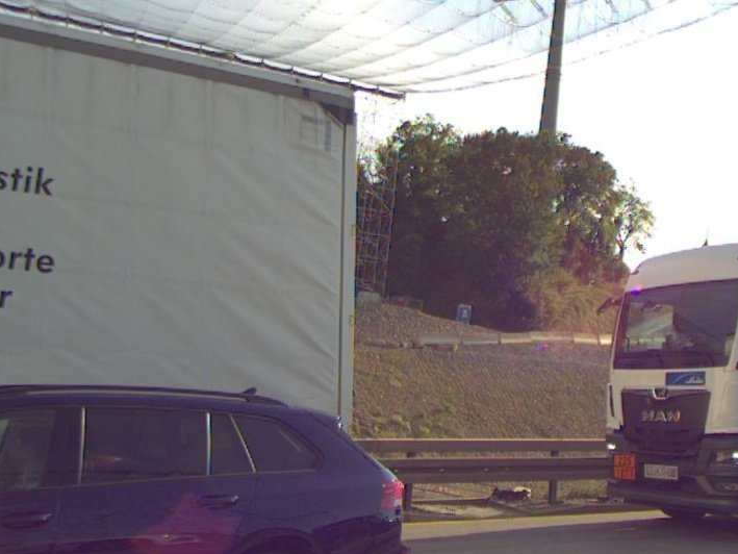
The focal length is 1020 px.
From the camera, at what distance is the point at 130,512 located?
514cm

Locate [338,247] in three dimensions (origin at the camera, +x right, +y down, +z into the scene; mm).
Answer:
(-240, -229, 8745)

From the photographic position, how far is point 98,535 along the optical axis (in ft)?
16.4

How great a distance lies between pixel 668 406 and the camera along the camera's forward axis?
37.7ft

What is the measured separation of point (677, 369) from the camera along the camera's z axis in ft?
37.3

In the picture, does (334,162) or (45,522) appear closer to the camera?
(45,522)

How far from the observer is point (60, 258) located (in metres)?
7.73

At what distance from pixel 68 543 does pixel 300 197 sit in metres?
4.24

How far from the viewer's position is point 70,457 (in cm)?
546

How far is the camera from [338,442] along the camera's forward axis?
5.99 meters

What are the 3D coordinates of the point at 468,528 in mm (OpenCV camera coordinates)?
(1091, 2605, 10841)

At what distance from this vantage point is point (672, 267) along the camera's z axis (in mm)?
11920

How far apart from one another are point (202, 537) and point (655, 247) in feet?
28.3

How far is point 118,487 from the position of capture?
5239mm

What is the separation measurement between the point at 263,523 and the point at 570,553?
4.56 meters

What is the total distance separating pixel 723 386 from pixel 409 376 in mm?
65802

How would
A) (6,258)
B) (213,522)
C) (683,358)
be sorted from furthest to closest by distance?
(683,358) → (6,258) → (213,522)

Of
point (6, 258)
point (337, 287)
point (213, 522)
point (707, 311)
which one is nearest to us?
point (213, 522)

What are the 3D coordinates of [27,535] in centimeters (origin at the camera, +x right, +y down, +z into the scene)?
(-161, 118, 489)

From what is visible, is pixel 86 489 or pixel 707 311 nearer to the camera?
pixel 86 489

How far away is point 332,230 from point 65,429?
3628mm

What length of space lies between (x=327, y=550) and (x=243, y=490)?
65cm

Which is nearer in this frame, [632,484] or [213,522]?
[213,522]
